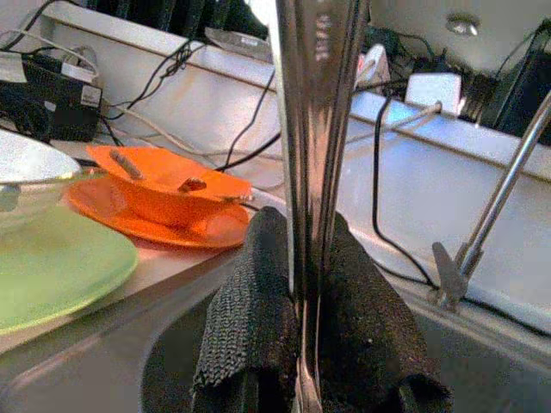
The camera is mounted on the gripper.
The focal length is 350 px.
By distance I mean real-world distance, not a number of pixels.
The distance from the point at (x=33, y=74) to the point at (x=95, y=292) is 542 millimetres.
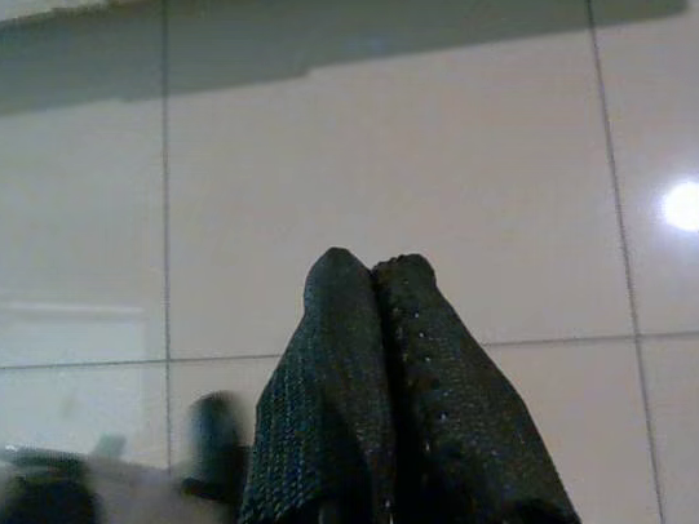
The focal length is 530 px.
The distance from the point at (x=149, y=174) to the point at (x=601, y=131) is 598 millimetres.
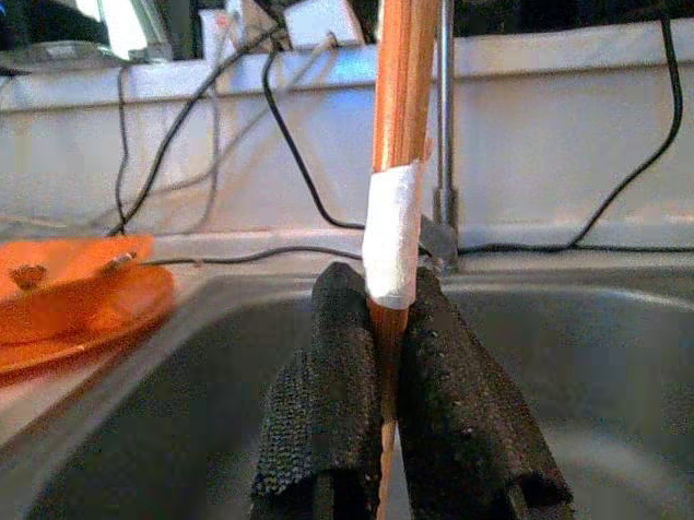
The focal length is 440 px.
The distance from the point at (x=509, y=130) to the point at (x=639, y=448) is 333 millimetres.
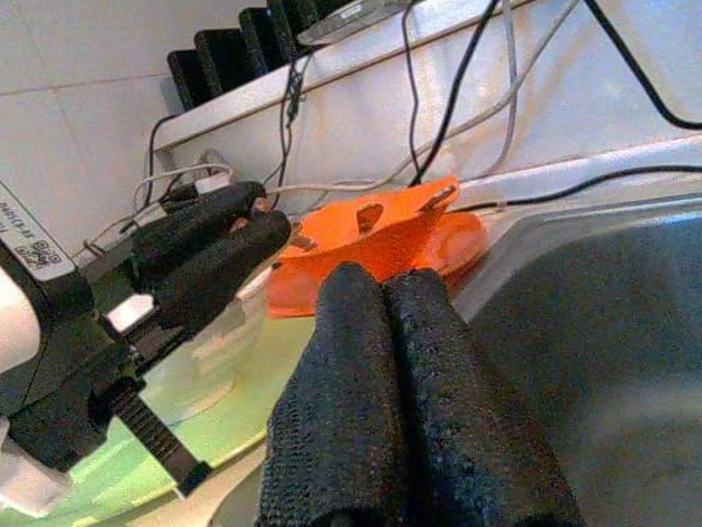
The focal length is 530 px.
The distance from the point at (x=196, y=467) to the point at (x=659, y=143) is 476 millimetres.
